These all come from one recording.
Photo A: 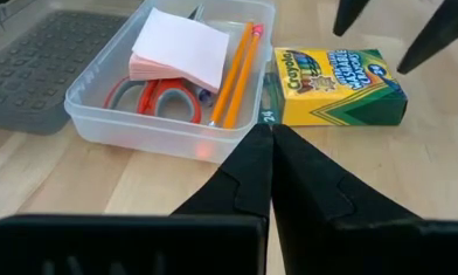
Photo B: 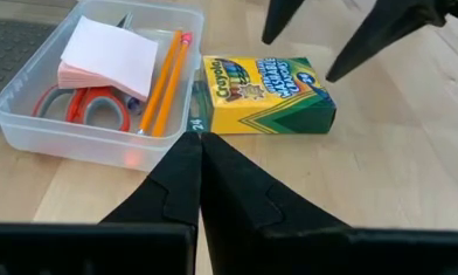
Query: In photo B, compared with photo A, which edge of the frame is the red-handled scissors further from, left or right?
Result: right
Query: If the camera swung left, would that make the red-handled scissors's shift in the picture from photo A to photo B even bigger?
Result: no
